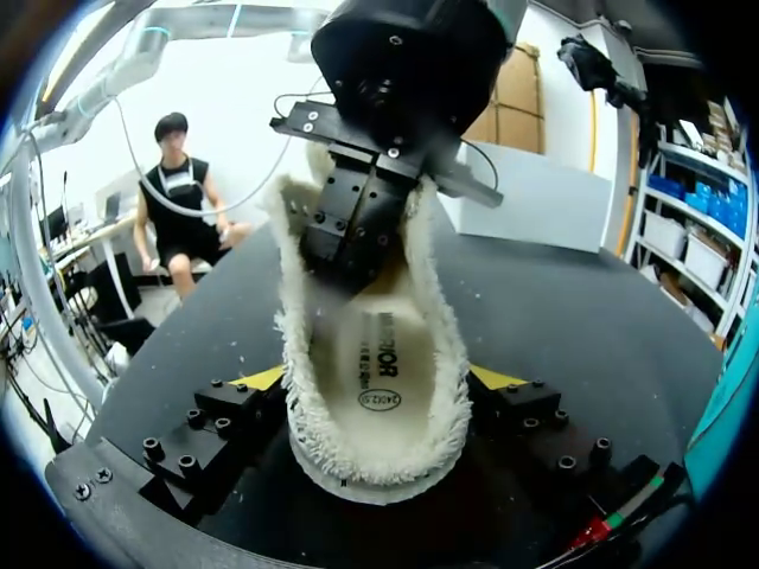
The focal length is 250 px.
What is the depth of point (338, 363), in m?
0.112
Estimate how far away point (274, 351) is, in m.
0.148
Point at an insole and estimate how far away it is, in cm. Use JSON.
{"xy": [372, 356], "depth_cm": 11.6}
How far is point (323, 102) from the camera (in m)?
0.105
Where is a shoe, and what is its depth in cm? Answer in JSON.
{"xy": [377, 402], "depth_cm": 9.4}
